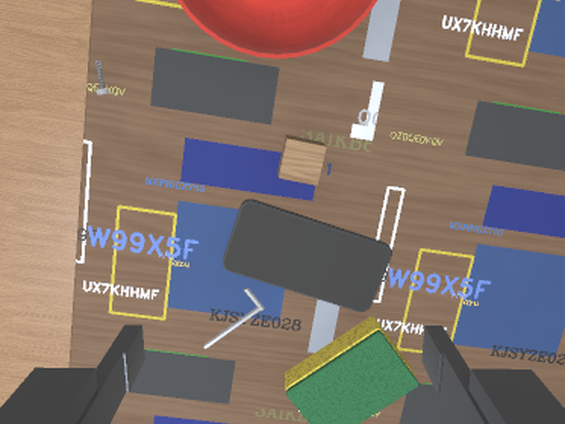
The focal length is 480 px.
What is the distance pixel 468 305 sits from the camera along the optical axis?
45.1 cm

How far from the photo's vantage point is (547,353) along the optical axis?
466mm

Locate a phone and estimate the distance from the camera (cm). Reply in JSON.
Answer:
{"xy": [306, 256], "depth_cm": 42.5}

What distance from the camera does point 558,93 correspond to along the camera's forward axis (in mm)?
404

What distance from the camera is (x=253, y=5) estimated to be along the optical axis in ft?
1.231

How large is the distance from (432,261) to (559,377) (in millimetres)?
184

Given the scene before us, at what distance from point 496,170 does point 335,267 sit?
166mm

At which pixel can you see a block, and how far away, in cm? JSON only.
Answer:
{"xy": [302, 159], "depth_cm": 37.9}

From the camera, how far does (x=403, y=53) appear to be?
0.392 metres

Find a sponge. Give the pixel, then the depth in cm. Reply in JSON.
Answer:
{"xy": [349, 380], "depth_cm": 42.8}

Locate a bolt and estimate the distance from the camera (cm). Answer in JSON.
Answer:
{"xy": [100, 79], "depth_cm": 38.5}

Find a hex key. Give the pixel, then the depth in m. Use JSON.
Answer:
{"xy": [240, 321], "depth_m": 0.443}

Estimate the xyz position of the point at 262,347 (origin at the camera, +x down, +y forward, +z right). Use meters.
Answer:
(0.128, 0.456, -0.018)

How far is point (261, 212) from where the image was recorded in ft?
1.358

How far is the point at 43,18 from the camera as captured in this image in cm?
115.2

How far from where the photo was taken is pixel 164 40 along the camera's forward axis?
0.384m

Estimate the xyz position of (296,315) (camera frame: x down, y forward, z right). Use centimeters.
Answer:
(9.7, 44.8, 1.3)

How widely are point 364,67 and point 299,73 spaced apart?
0.179ft
